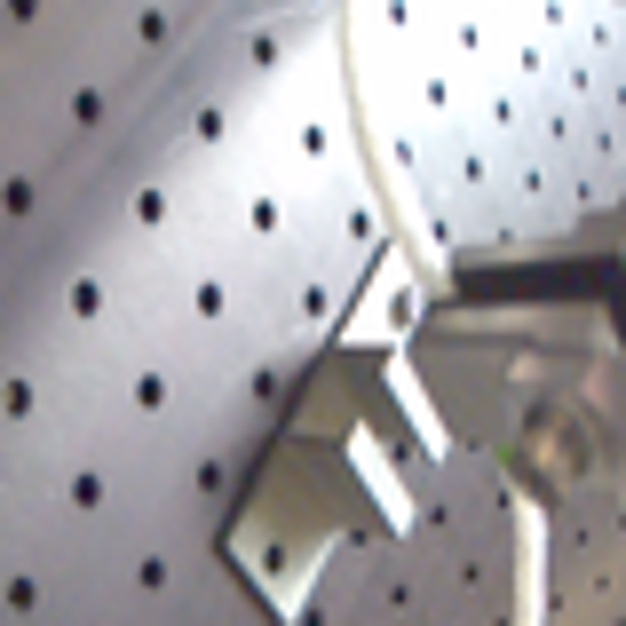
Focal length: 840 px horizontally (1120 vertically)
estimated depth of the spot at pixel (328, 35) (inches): 9.3
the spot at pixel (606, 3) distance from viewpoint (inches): 13.1
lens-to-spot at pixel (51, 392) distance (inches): 7.2
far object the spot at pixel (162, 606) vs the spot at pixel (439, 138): spot at pixel (439, 138)
